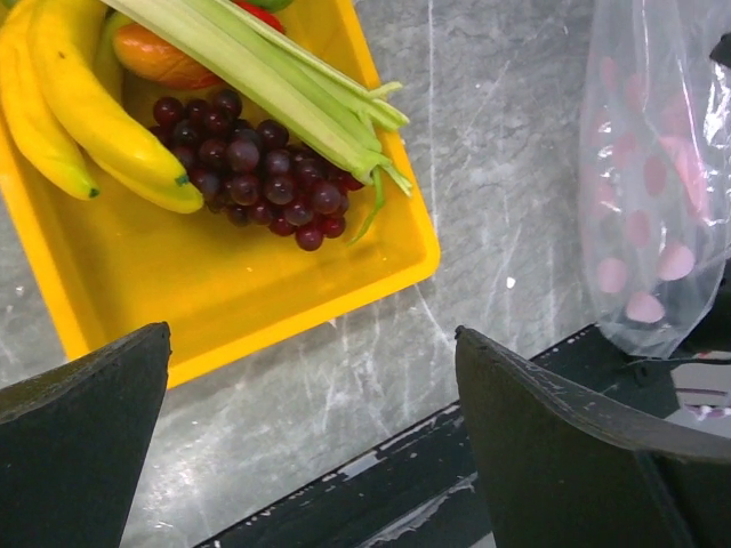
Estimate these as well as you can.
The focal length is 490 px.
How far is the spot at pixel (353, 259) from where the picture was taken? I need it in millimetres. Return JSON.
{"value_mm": 398}
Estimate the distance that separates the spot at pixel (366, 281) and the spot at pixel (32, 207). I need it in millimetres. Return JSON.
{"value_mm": 212}
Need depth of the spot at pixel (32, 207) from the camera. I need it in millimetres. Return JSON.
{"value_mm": 259}
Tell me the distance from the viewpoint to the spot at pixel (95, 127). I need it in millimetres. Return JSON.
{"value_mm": 238}
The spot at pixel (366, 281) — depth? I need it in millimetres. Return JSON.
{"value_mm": 354}
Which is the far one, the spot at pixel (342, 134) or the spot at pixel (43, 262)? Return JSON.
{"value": "spot at pixel (342, 134)"}
